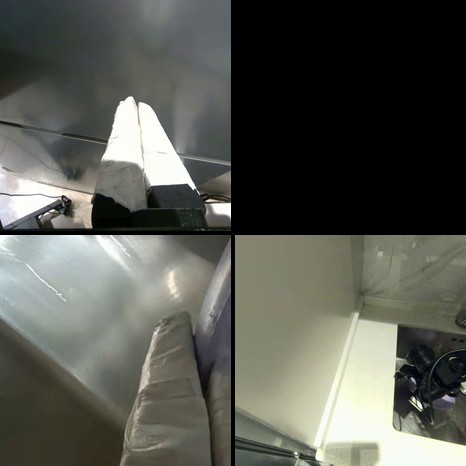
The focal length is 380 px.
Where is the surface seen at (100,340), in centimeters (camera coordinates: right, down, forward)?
(-1.0, -0.7, 26.2)

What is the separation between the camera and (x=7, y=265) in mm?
228

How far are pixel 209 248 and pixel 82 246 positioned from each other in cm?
7.4

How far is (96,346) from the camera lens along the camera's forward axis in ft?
0.87

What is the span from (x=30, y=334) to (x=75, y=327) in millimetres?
30

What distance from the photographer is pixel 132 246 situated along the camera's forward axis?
8.61 inches

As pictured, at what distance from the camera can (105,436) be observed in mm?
295

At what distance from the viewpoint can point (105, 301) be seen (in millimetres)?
243

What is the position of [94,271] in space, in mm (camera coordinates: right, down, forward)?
(-12, -47, 230)

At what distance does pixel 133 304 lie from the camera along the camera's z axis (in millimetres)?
244

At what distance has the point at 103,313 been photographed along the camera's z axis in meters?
0.25

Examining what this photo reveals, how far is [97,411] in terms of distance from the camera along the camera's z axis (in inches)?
11.55

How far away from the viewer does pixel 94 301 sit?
243 millimetres

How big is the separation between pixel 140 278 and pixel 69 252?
0.146 ft

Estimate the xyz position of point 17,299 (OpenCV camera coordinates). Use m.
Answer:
(-0.060, -0.032, 0.242)
